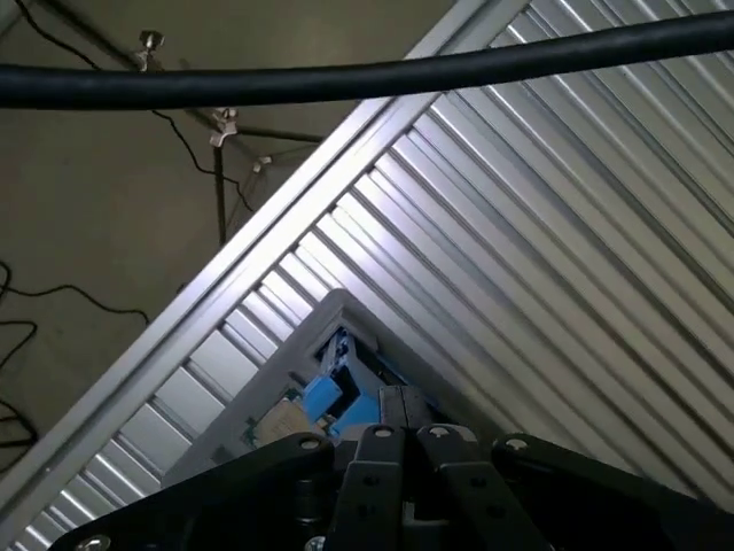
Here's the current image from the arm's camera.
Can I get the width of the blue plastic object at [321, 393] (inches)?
0.6

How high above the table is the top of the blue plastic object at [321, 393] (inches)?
6.6

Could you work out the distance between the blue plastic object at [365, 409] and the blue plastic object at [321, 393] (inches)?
0.7

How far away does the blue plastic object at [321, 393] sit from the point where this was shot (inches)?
6.9

